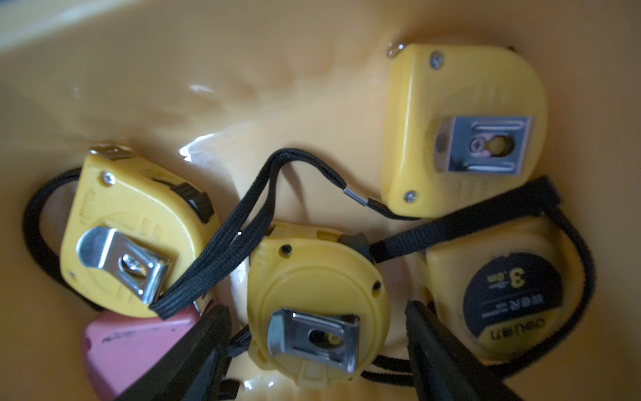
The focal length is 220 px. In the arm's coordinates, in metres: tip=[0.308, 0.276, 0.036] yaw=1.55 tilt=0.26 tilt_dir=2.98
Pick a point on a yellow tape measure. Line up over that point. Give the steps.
Yellow tape measure: at (311, 271)
Going straight down, the gripper lands at: (317, 323)
Error right in the picture ≈ -0.003 m
Error up in the picture ≈ 0.026 m
Picture right, in the arm's axes = (cos(yaw), sin(yaw)) = (cos(1.55), sin(1.55)) = (0.021, 1.000)
Picture up, in the arm's axes = (-sin(yaw), cos(yaw)) = (-1.000, 0.021)
Move = error right × picture right + error up × picture up = -0.003 × (0.021, 1.000) + 0.026 × (-1.000, 0.021) = (-0.026, -0.002) m
Goal = tip + move = (0.308, 0.276) + (-0.026, -0.002) = (0.282, 0.274) m
Distance to move = √((-0.026)² + (-0.002)²) = 0.026 m
Lined up before moving (within 0.02 m)? 0.026 ≥ 0.02, so no
